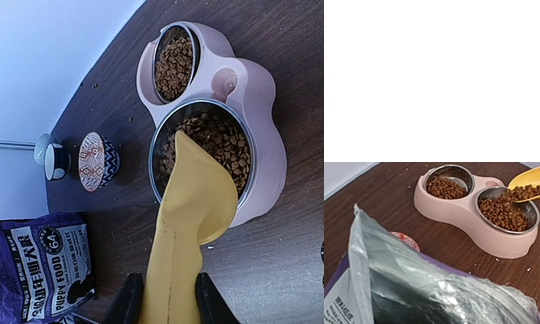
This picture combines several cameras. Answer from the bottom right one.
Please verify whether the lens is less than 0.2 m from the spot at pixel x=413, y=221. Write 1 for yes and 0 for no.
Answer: 0
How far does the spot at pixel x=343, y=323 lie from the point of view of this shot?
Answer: 0.114 m.
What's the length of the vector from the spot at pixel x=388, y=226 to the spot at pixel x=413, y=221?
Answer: 0.057 m.
